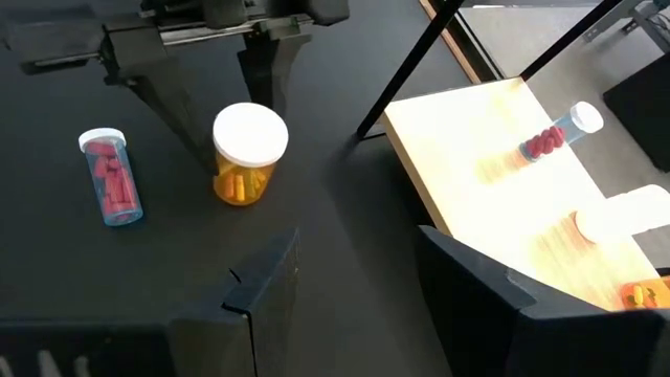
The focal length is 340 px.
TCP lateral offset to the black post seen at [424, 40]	49 millimeters right
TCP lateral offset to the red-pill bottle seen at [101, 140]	164 millimeters left
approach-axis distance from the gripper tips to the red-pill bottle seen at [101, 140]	123 millimeters
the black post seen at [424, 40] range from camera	224 millimeters
